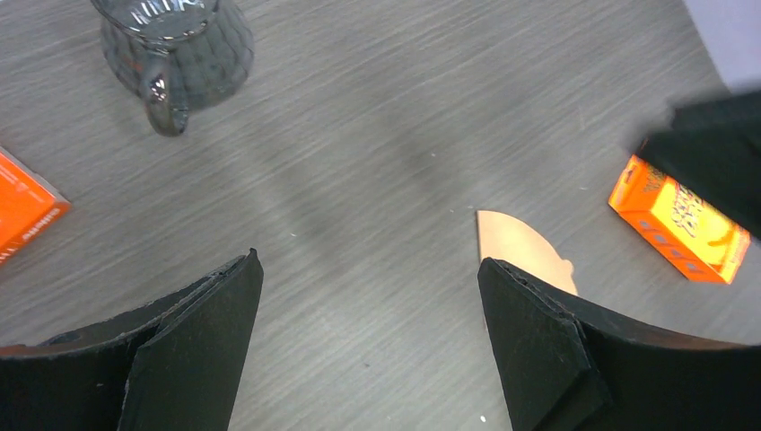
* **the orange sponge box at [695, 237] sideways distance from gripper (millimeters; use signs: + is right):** +346
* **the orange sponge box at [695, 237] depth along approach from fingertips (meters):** 0.167
